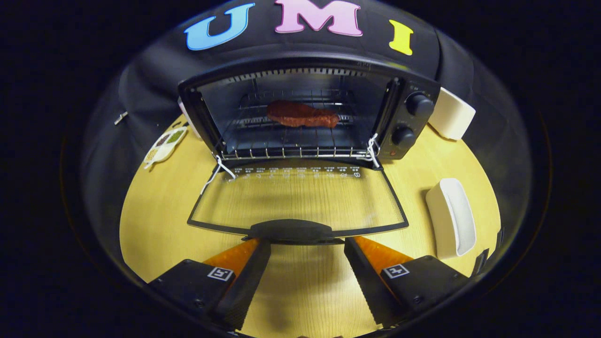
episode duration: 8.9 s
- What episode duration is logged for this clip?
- The logged episode duration is 8.9 s.
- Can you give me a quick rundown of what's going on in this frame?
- A toaster oven sits on a wooden table with its glass door folded down and a reddish-brown item on the rack inside. Two gripper fingers with black and orange parts reach in from the bottom, and big colored letters are on the dark backdrop behind. A couple of white objects sit off to the right side.
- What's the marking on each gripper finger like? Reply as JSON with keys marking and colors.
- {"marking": "square black-and-white tag", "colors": ["black", "white"]}
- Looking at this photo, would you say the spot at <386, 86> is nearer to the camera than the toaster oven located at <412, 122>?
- yes
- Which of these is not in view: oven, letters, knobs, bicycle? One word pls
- Bicycle
